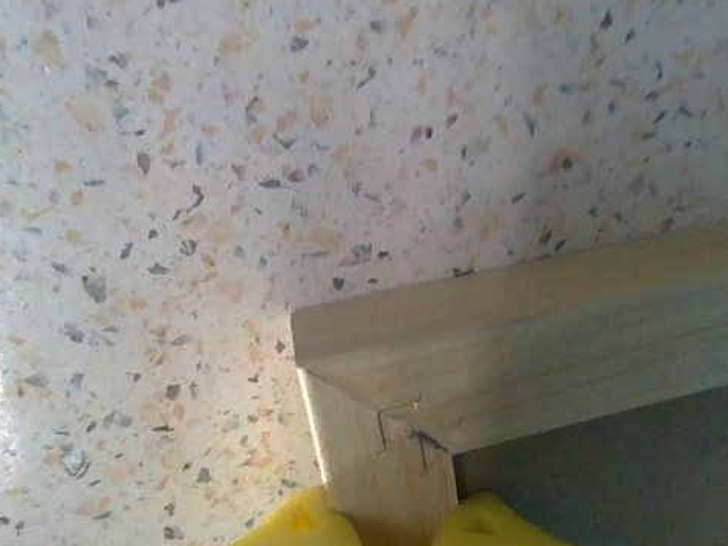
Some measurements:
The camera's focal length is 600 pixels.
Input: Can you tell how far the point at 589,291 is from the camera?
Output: Its depth is about 85 mm.
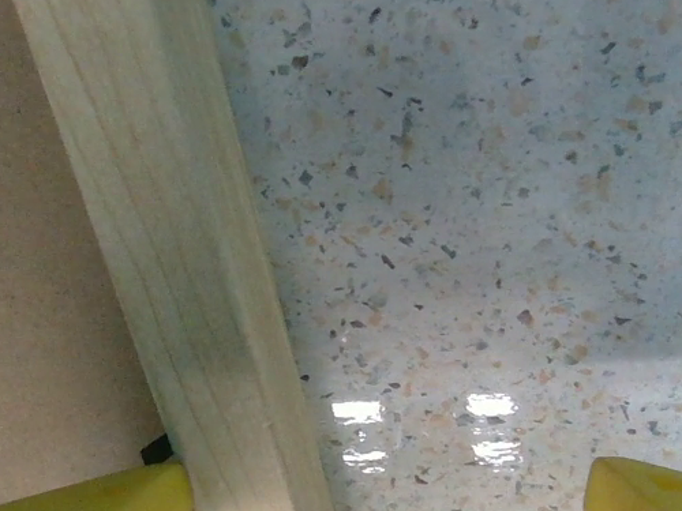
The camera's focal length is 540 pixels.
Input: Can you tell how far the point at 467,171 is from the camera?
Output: Its depth is about 99 mm.
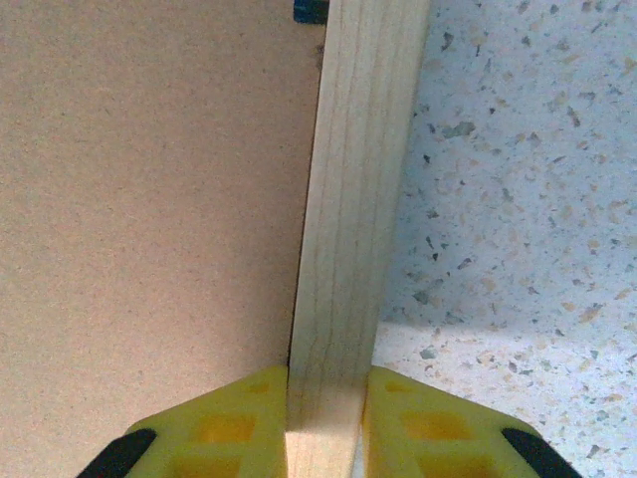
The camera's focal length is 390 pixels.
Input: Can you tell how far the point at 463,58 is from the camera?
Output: Its depth is about 91 mm.
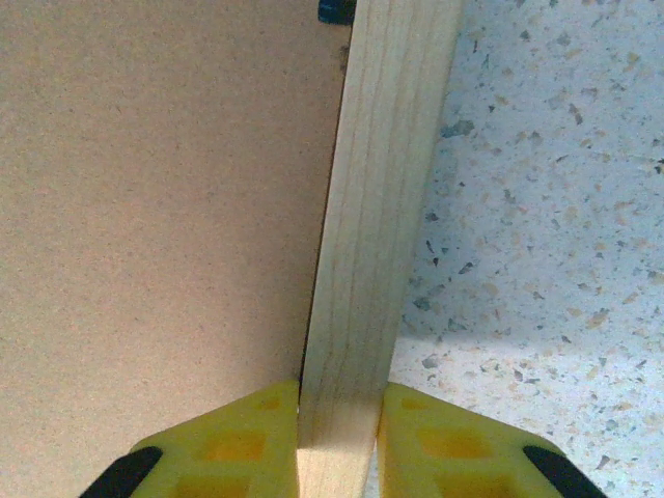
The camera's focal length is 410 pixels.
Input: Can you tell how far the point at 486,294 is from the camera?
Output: Its depth is about 104 mm.
